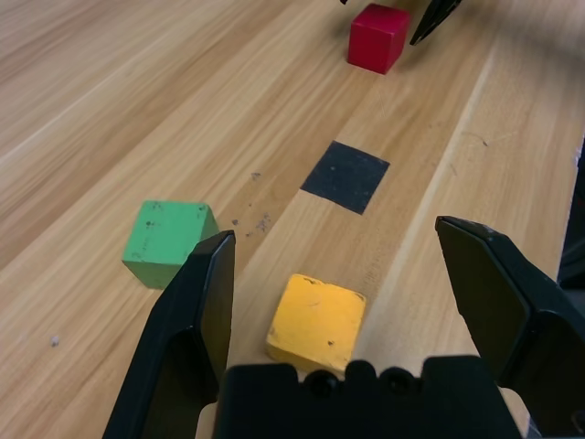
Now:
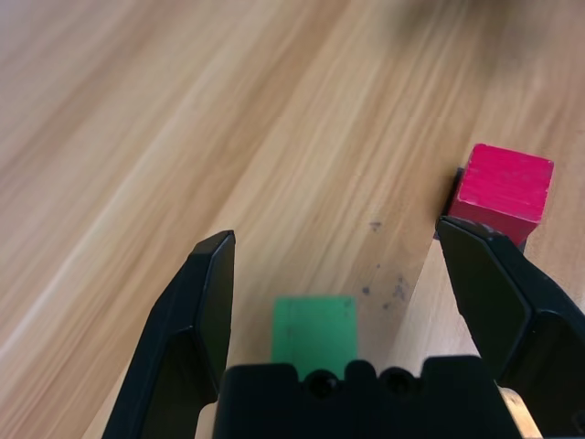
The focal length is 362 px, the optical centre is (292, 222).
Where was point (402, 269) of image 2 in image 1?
[269, 208]
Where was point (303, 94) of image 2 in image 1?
[222, 75]
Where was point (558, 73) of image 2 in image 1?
[424, 85]
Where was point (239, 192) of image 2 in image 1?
[148, 141]
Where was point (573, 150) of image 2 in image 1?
[421, 138]
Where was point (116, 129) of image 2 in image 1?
[50, 81]
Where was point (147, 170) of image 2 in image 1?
[70, 116]
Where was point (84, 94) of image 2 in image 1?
[26, 50]
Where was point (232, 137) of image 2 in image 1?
[153, 100]
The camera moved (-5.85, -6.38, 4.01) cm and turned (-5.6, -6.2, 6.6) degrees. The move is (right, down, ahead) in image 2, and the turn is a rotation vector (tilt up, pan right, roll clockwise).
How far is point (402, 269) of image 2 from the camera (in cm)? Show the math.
Match in image 1: (269, 208)
Lens distortion: small
Without the rotation = (269, 208) rotated by (5.6, 6.2, -6.6) degrees = (305, 173)
Disparity in x = 305 - 402 = -97 px
Pixels from centre = 305 - 292 = 13 px
Depth = (focal length · move right - pixels from centre · move ahead) / disparity = (362 · (-5.85) - 13 · 4.01) / (-97) = (-2117.7 - 52.13) / (-97) = -2169.83 / (-97) = 22.4 cm
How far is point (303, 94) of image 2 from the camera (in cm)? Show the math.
Match in image 1: (222, 75)
Lens distortion: small
Without the rotation = (222, 75) rotated by (5.6, 6.2, -6.6) degrees = (241, 42)
Disparity in x = 241 - 303 = -62 px
Pixels from centre = 241 - 292 = -51 px
Depth = (focal length · move right - pixels from centre · move ahead) / disparity = (362 · (-5.85) - (-51) · 4.01) / (-62) = (-2117.7 - (-204.51)) / (-62) = -1913.19 / (-62) = 30.9 cm
